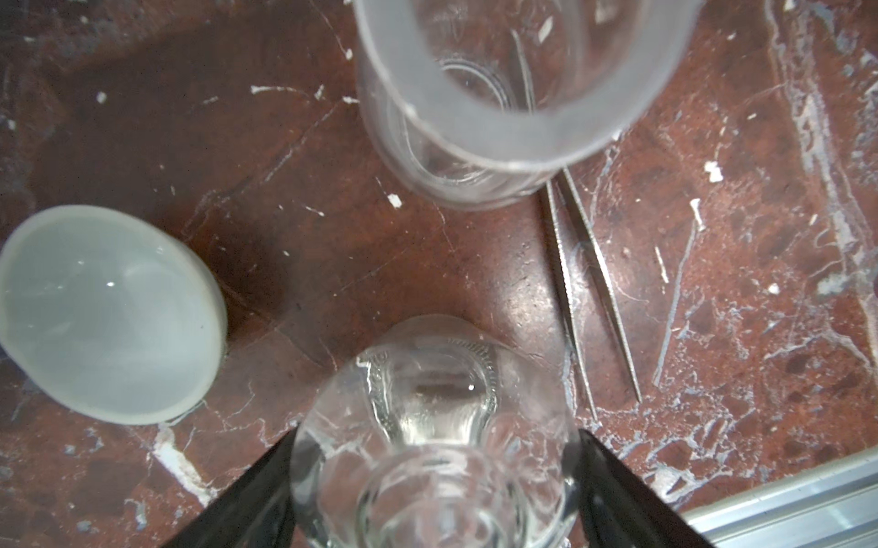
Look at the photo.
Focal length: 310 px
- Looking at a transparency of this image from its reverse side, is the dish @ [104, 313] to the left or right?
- right
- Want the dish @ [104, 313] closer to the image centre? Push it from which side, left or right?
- left
